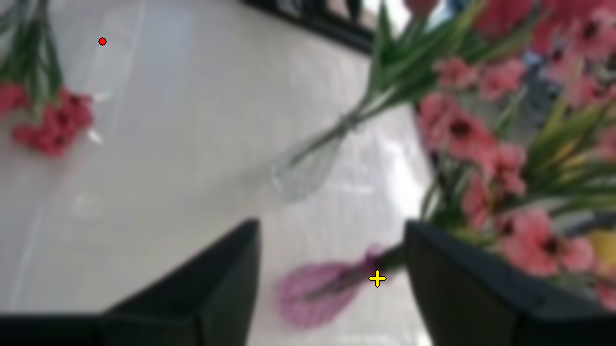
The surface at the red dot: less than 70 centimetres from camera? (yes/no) yes
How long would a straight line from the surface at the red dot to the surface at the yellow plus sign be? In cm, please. 46.0
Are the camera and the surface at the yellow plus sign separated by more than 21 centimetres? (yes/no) yes
